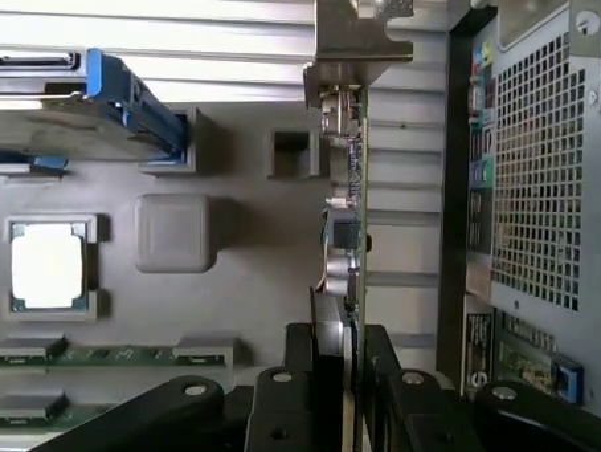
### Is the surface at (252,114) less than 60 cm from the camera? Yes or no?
Yes.

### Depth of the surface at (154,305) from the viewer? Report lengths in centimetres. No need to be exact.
About 33 cm from the camera.

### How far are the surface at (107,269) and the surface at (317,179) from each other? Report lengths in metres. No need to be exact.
Approximately 0.14 m.

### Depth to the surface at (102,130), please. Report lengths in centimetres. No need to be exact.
Looks like 21 cm.

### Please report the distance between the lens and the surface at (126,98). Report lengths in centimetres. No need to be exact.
Looks like 18 cm.

